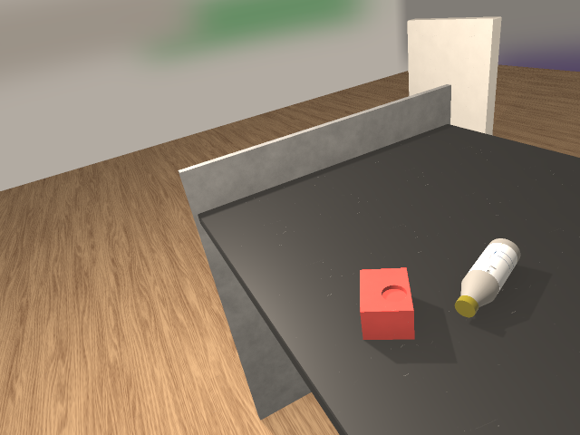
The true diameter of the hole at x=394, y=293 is 0.037 meters.
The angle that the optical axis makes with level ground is 29 degrees.
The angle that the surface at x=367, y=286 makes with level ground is 0 degrees.
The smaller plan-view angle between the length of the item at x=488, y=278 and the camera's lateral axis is 48 degrees.
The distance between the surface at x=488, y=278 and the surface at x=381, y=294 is 0.162 meters.
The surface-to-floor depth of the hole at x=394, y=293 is 0.007 meters.
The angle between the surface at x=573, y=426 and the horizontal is 0 degrees.
